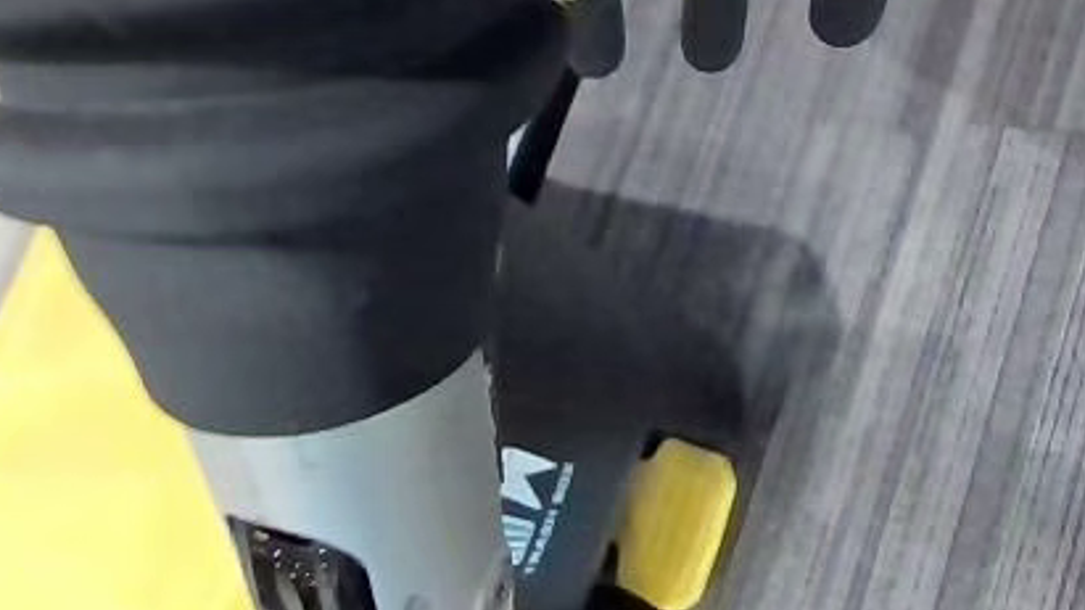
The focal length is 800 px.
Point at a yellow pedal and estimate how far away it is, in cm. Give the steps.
Location: (682, 492)
Opposite edges: (648, 603), (699, 450)
Size in the image = √((699 - 648)² + (603 - 450)²) = 161 px
Actual size ≈ 12.1 cm
Distance from the camera = focal length × actual size / size in the image = 800 × 12.1 / 161 = 60.1 cm
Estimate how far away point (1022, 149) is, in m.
0.632
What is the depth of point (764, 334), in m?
0.693
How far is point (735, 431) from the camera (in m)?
0.677
